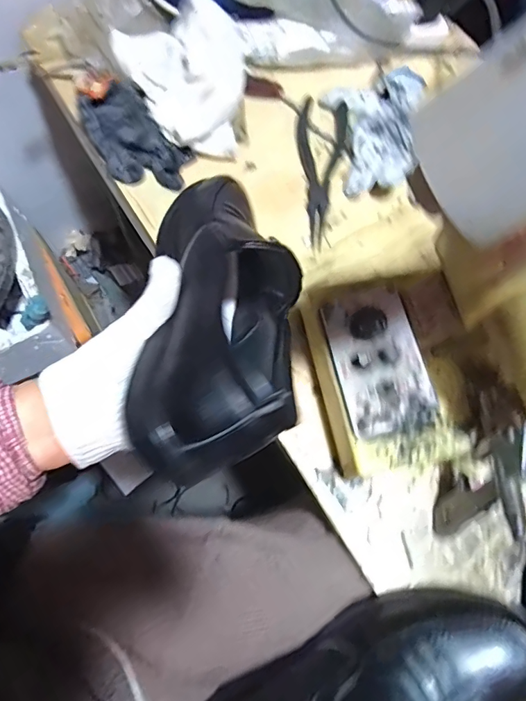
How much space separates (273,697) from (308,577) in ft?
0.288

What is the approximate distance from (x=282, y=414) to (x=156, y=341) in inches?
4.00

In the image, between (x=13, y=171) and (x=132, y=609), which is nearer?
(x=132, y=609)

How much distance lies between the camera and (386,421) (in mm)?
354

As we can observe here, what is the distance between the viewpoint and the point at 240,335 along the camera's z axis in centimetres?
37.7

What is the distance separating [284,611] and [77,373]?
0.253 meters

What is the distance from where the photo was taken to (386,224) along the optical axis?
1.665 feet

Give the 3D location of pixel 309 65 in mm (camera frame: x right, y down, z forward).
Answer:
(58, -355, 575)

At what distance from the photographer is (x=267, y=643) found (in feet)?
1.220

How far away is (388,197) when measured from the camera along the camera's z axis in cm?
51.6

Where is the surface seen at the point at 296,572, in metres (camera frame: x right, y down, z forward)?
(0.028, 0.183, 0.382)

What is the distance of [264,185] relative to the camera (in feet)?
1.680

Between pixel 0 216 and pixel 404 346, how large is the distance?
0.584m

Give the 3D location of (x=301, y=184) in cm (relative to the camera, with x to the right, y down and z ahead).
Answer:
(4.3, -18.6, 51.8)

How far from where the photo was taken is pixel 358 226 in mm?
502

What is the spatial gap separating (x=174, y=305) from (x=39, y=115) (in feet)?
1.996

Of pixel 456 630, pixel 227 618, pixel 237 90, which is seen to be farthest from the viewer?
pixel 237 90

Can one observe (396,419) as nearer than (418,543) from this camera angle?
Yes

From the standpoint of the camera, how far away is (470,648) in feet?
1.048

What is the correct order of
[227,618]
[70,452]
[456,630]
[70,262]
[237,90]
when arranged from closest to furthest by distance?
[70,452], [456,630], [227,618], [237,90], [70,262]

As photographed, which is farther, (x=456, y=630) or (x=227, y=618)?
(x=227, y=618)

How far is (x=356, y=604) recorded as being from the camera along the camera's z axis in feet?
1.219

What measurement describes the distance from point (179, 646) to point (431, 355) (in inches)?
12.18
